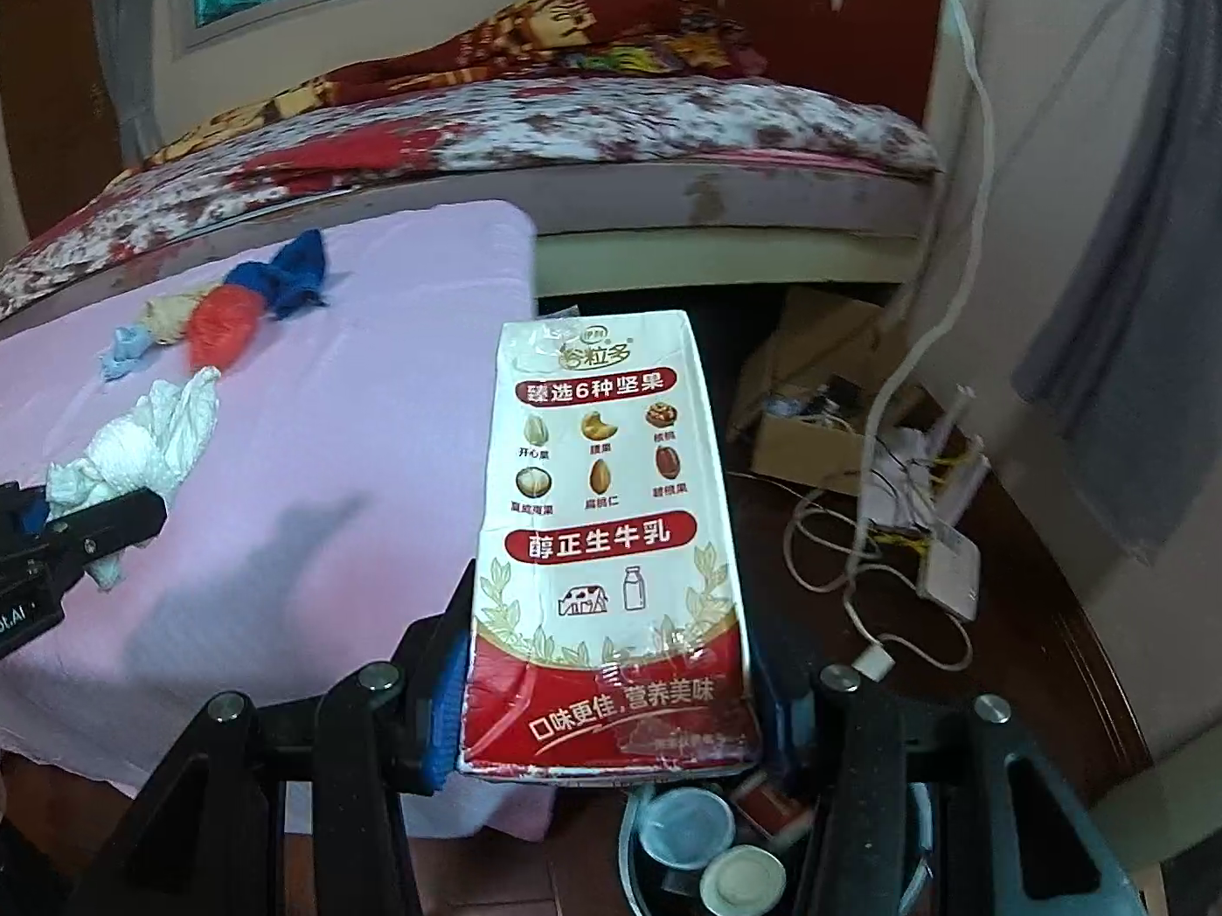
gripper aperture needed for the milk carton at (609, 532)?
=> 0.048 metres
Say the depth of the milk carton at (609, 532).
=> 0.100 metres
